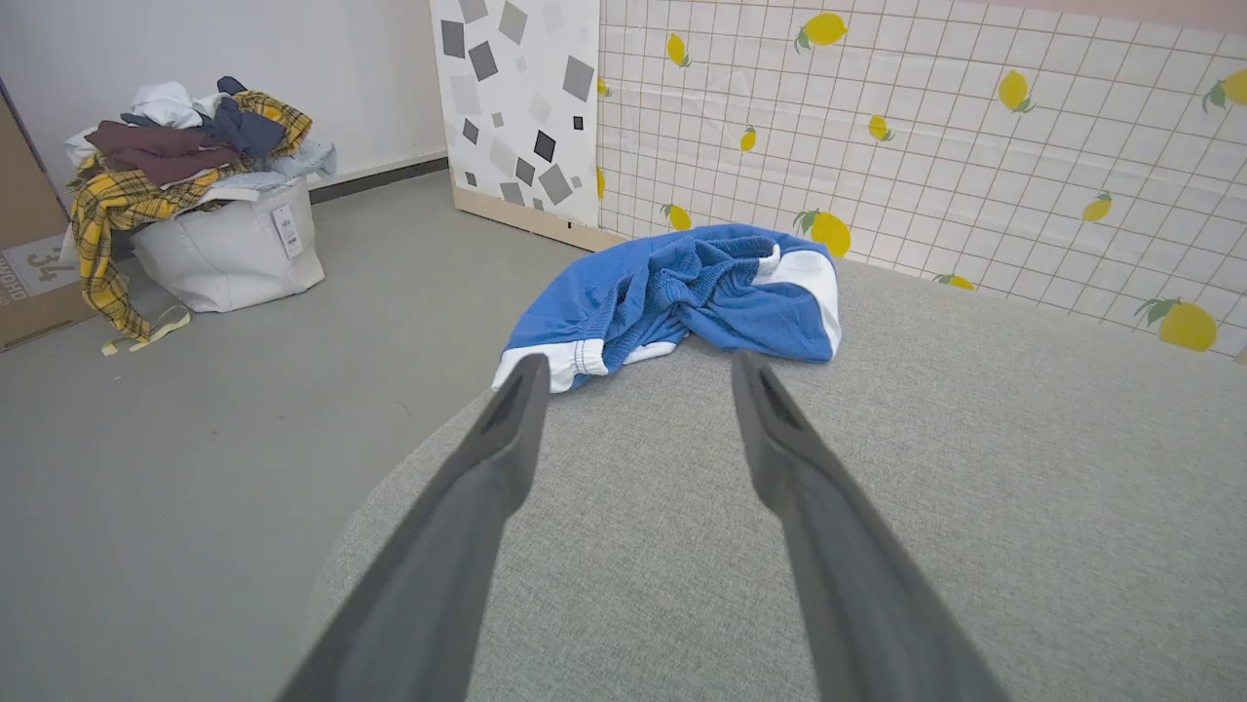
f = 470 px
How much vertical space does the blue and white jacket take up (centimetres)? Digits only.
6.0

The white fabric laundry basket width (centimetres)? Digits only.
21.7

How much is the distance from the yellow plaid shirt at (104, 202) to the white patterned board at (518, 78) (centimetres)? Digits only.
86.3

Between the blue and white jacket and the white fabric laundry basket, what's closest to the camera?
blue and white jacket

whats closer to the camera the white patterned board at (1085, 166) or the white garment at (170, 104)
white patterned board

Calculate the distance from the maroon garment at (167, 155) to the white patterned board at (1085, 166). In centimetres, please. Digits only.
157.7

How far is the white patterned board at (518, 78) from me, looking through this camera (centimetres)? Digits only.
116.2

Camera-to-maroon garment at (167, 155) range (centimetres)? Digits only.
84.9

